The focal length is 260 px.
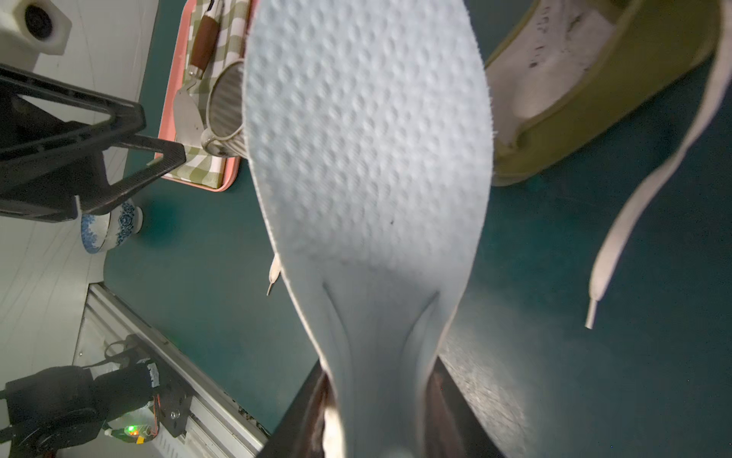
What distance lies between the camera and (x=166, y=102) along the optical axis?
1.551 ft

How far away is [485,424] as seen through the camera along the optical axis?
0.220 m

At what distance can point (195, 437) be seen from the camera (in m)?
0.363

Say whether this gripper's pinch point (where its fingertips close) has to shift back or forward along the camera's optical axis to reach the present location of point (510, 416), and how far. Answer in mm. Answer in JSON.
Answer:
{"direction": "forward", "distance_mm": 118}

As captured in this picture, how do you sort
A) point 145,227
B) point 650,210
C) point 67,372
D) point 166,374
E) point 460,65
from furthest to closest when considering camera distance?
point 145,227, point 166,374, point 67,372, point 650,210, point 460,65

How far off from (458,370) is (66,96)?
0.350 m

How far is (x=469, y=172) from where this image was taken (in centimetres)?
7.6

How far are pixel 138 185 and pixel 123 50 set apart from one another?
549 millimetres

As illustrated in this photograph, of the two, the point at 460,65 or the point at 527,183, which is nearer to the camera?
the point at 460,65

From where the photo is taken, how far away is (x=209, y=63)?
1.399 ft

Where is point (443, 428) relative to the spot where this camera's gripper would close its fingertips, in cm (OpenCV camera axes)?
(1.8, -0.2, -2.9)

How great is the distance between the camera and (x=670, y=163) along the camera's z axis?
187 mm

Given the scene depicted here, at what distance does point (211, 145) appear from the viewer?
31.4 cm

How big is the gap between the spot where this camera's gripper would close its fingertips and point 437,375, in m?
0.027

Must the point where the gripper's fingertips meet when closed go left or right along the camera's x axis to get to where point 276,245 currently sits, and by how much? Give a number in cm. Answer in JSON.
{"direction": "left", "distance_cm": 2.8}

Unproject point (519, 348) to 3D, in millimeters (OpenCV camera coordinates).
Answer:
(126, 96, 216)

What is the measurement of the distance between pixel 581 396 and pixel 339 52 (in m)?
0.269

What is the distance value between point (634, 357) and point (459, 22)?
0.249 m

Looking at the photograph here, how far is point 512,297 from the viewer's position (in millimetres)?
222

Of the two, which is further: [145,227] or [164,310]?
[145,227]

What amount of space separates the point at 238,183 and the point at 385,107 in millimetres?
375

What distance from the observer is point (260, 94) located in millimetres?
66

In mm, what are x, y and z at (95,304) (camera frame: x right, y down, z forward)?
(-577, 155, 537)

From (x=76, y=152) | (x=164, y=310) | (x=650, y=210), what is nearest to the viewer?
(x=76, y=152)

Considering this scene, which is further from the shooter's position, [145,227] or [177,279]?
[145,227]

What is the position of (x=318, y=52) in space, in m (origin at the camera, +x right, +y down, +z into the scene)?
(-0.013, -0.041, 0.066)

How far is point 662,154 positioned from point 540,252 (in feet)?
0.346
